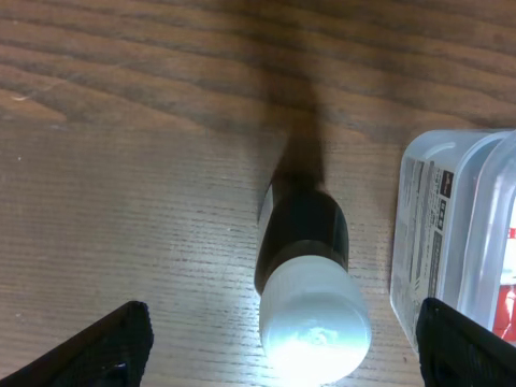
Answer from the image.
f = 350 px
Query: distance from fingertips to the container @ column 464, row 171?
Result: 84 mm
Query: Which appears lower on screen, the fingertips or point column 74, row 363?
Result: point column 74, row 363
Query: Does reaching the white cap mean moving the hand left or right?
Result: right
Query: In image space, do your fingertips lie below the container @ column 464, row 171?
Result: yes
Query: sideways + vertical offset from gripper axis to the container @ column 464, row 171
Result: right: 67 mm, then up: 25 mm
